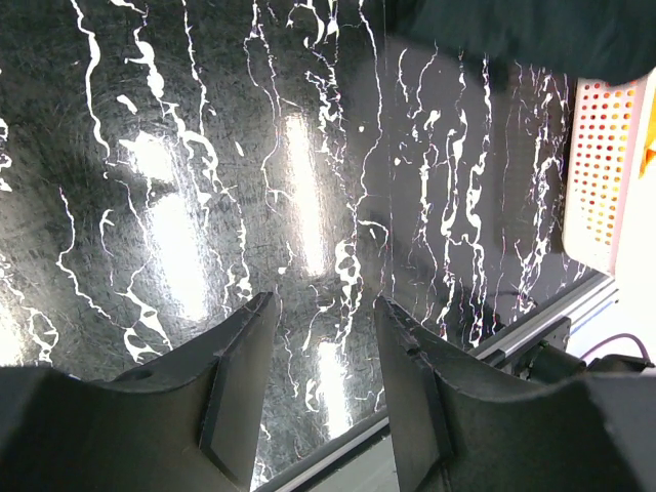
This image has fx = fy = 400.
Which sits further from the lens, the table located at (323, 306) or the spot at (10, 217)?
The table located at (323, 306) is the more distant one.
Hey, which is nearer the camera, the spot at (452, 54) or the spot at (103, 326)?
The spot at (103, 326) is closest.
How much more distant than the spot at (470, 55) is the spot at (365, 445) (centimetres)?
6.9 cm more distance.
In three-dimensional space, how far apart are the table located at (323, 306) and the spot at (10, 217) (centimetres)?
Straight line: 21.9 cm.
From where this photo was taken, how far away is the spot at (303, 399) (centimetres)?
Somewhere near 35.6 cm.
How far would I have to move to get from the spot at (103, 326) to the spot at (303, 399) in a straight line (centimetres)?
Roughly 18.4 cm in a straight line.
